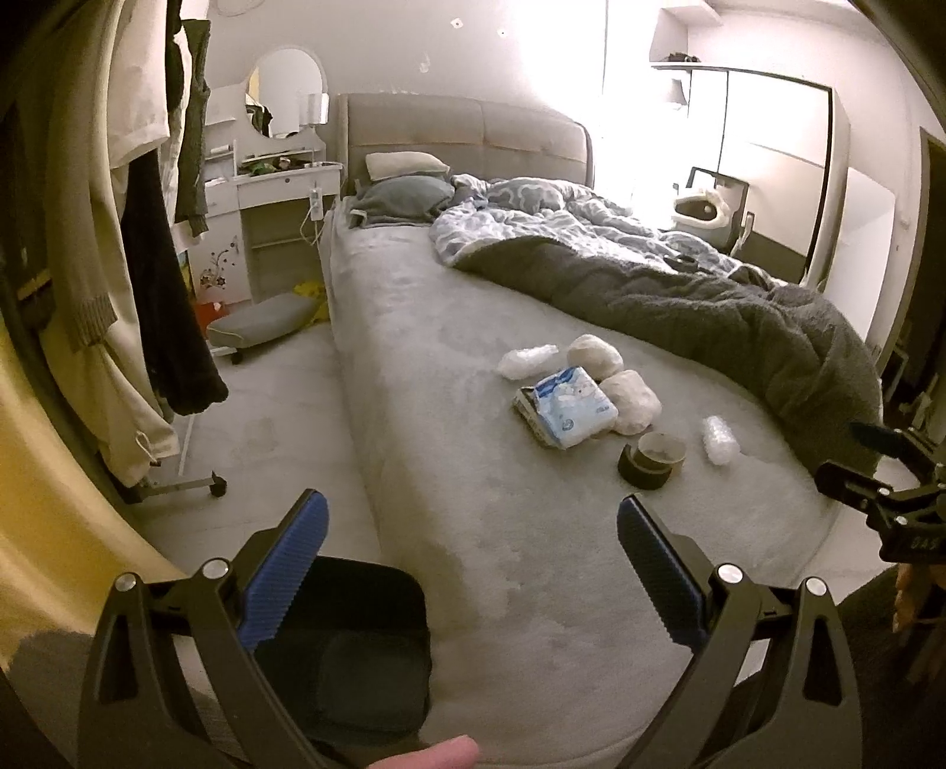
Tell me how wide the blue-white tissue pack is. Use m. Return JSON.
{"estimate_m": 0.072}
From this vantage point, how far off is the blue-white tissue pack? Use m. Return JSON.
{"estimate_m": 0.300}
